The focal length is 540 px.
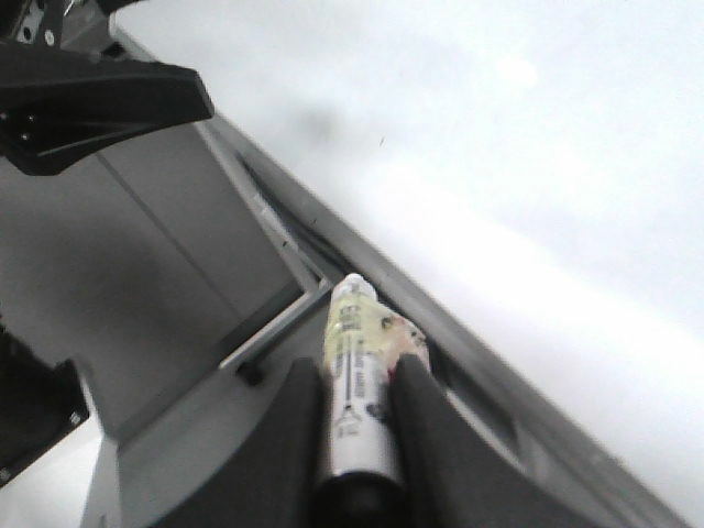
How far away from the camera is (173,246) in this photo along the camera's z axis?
1.170m

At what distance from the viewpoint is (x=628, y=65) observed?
242mm

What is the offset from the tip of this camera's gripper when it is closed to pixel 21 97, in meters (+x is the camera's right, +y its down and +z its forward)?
(-0.115, -0.085, 0.069)

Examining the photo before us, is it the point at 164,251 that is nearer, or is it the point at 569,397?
the point at 569,397

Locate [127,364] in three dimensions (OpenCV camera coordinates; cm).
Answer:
(-53.9, 26.3, 127.3)

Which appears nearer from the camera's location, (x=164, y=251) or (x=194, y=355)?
(x=164, y=251)

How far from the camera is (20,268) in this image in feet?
3.315

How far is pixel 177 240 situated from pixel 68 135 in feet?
3.246

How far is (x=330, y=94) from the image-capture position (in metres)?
0.378

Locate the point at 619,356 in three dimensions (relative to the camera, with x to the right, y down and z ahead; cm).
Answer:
(10.9, 4.3, 22.5)

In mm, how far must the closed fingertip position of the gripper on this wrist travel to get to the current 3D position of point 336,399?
18

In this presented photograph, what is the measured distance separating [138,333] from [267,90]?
3.141ft

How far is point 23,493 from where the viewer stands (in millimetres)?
457

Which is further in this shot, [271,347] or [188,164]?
[271,347]

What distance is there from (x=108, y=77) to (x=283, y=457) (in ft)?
0.551

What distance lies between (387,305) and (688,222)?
179 millimetres

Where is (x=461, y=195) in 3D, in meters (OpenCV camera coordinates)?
(0.056, -0.031, 0.287)

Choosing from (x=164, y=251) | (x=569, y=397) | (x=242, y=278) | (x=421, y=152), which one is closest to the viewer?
(x=569, y=397)

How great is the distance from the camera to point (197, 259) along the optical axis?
1220 millimetres

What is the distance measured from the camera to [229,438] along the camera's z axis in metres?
1.374

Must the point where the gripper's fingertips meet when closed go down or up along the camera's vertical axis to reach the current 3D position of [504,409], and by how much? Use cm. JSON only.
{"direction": "down", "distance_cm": 4.7}

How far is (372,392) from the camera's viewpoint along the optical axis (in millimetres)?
101

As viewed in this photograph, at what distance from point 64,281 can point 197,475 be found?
1.943ft

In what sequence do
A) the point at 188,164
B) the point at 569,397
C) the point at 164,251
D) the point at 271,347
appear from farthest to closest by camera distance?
the point at 271,347 → the point at 164,251 → the point at 188,164 → the point at 569,397

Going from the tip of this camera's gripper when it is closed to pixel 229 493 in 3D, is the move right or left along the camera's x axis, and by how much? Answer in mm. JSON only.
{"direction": "left", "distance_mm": 17}

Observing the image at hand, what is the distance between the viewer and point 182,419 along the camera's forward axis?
1434 millimetres

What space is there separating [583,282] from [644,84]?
90 mm
